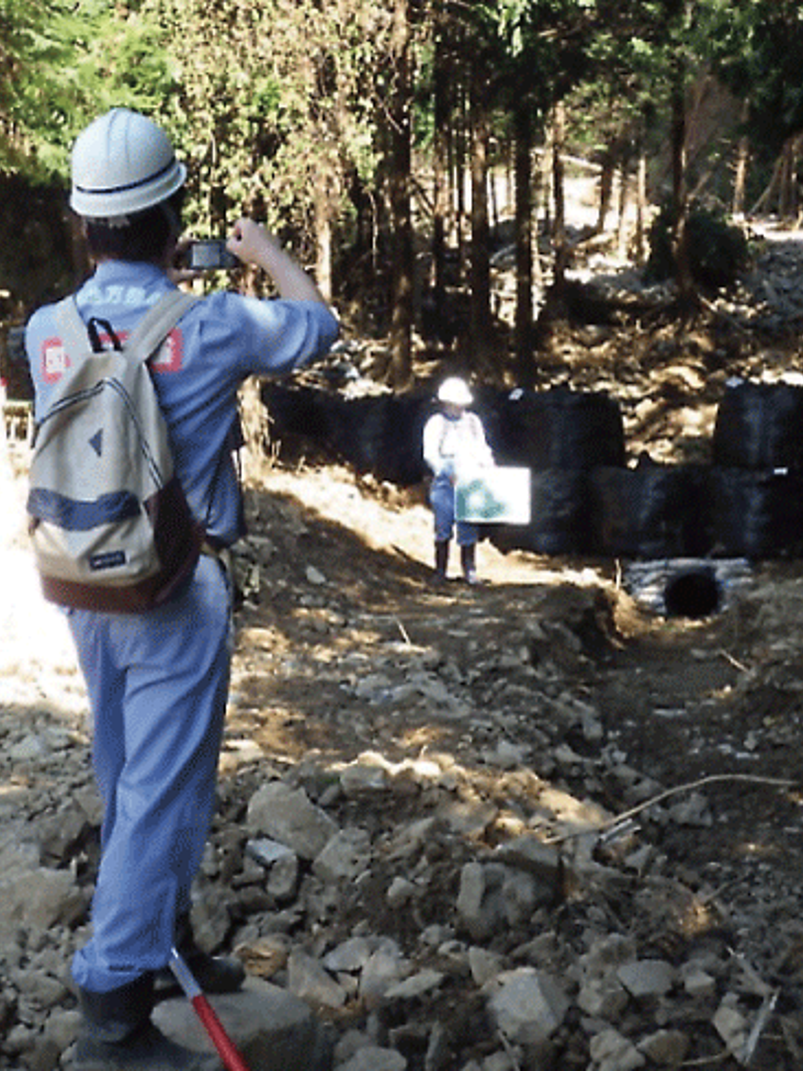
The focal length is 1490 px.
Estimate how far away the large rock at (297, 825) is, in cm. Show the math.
Opposite edges: (251, 796), (331, 838)
Actual span ≈ 29.0 cm
Span in the image = √((331 - 251)² + (838 - 796)²) = 90 px
Distance = focal length · actual span / span in the image = 1490 · 29.0 / 90 = 480.1 cm
